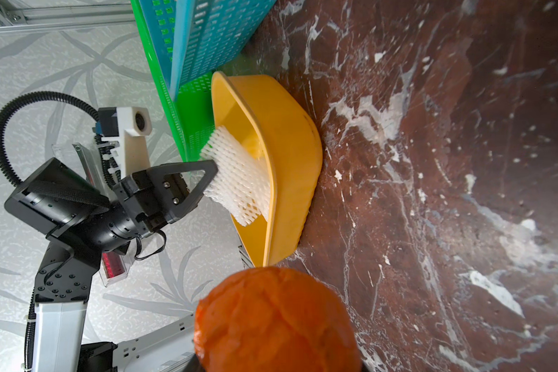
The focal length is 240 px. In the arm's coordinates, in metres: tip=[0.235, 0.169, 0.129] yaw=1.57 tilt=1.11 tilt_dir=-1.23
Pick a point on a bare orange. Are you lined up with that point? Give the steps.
Bare orange: pixel (276, 339)
Where the gripper would land if lowered vertically: (467, 233)
Error right in the picture ≈ 0.008 m (as if seen from straight overhead; perspective puts the point's pixel left of the landing spot)
Error up in the picture ≈ 0.033 m (as if seen from straight overhead; perspective puts the point's pixel below the landing spot)
Picture right, in the arm's axes = (cos(yaw), sin(yaw)) = (cos(1.57), sin(1.57)) = (0.001, 1.000)
Picture up, in the arm's axes = (-sin(yaw), cos(yaw)) = (-1.000, 0.001)
Move = error right × picture right + error up × picture up = 0.008 × (0.001, 1.000) + 0.033 × (-1.000, 0.001) = (-0.033, 0.008) m
Goal = tip + move = (0.235, 0.169) + (-0.033, 0.008) = (0.202, 0.177) m
Length of the move = √((-0.033)² + 0.008²) = 0.034 m
Lined up (within 0.02 m)? 0.034 ≥ 0.02, so no
